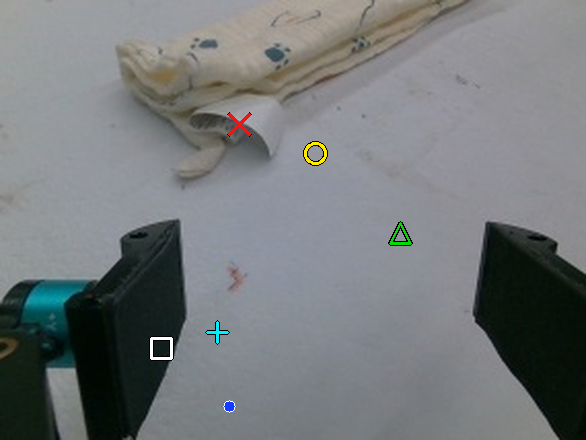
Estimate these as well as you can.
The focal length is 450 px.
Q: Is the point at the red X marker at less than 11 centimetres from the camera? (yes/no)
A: no
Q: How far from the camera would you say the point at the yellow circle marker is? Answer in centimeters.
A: 21.8
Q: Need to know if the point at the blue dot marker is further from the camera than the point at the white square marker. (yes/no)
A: yes
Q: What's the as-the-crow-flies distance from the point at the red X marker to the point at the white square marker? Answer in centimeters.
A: 14.7
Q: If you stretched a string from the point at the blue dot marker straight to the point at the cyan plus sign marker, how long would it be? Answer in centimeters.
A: 2.6
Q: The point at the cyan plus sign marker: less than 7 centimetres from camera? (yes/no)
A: no
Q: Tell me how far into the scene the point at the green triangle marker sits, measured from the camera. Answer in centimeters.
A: 18.6
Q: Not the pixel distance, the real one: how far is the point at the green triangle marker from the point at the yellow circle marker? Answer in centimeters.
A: 6.0
